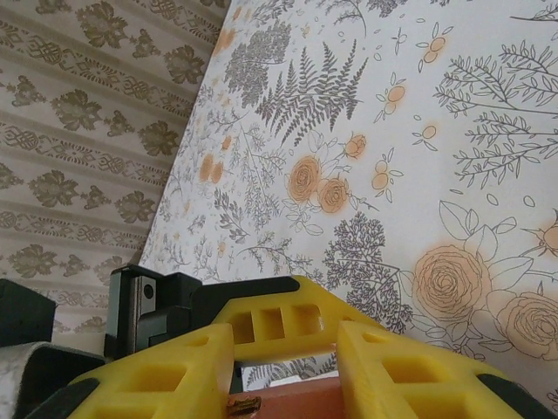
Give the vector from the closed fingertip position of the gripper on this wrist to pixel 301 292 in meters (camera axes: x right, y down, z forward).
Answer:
(0.006, -0.006, 0.028)

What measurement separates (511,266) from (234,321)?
0.418ft

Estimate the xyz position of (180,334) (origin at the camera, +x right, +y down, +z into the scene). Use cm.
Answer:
(-3.4, 4.3, 11.5)

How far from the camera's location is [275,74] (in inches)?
14.62

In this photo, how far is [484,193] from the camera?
171mm

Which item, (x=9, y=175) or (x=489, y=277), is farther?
(x=9, y=175)

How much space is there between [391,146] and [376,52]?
0.269ft

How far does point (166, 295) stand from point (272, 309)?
56 mm

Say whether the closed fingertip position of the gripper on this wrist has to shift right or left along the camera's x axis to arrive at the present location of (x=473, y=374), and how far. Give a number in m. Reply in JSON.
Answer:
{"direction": "right", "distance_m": 0.035}

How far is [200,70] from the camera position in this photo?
627 mm

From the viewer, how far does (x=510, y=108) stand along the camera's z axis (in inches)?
6.68

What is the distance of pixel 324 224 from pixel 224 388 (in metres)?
0.186

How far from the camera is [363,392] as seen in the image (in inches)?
2.71

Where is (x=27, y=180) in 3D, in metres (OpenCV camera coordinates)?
(-0.421, -0.048, 0.557)

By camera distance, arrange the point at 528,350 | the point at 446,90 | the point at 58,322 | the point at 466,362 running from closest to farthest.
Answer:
the point at 466,362 → the point at 528,350 → the point at 446,90 → the point at 58,322

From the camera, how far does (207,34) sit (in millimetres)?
612

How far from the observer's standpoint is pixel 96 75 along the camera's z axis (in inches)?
21.74

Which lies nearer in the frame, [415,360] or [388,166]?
[415,360]

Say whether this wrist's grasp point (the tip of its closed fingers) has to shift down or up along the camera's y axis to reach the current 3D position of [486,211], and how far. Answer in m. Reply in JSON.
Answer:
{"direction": "up", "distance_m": 0.034}

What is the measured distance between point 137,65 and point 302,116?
408mm

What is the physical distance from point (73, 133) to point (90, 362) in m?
0.584

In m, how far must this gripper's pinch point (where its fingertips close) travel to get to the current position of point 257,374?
0.215

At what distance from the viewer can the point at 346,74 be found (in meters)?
0.276

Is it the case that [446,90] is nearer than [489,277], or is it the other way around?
[489,277]

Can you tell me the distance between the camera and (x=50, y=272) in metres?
0.624

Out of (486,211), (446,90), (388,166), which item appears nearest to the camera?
(486,211)

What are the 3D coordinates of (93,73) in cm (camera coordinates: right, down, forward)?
(-30.7, -22.1, 55.0)
